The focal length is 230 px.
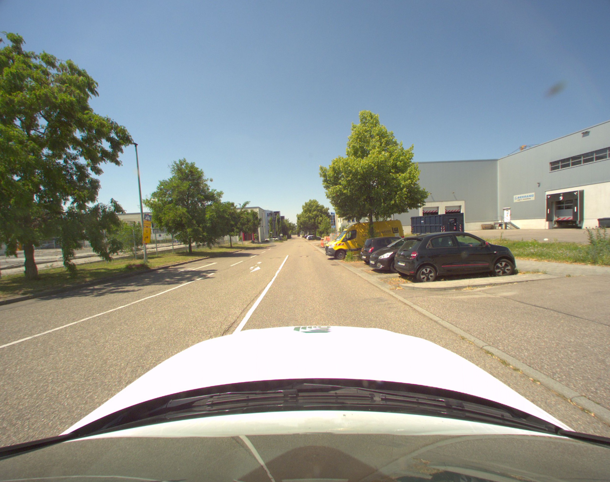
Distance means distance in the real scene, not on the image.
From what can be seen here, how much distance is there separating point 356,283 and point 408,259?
6.21 feet

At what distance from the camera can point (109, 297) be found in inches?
290

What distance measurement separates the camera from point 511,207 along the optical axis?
35.5 m

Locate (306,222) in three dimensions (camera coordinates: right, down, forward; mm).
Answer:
(-786, -4790, 63624)

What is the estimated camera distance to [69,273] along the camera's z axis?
11677 millimetres

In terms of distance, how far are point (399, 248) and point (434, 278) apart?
1642 mm

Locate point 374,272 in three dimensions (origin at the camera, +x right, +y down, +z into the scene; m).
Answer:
(2.84, 1.42, 10.01)

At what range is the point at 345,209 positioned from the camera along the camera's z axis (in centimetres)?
1431

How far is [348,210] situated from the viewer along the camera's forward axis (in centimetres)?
1429

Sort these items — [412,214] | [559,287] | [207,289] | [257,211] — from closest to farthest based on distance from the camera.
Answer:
1. [559,287]
2. [207,289]
3. [412,214]
4. [257,211]

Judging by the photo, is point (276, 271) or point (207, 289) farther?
point (276, 271)

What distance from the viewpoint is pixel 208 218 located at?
20134 mm

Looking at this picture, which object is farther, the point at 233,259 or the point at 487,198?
the point at 487,198

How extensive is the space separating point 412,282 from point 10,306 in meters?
11.6

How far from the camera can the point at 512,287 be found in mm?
5786

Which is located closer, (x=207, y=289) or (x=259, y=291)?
(x=259, y=291)

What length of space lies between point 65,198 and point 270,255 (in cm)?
1684

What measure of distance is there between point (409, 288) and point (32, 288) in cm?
1316

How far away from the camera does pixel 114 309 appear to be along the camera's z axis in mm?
5932

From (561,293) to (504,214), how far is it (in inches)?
1548

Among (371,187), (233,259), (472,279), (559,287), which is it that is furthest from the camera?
(233,259)

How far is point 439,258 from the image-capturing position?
7143mm

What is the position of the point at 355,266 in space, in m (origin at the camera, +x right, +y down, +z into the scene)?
(2.49, 1.43, 12.35)
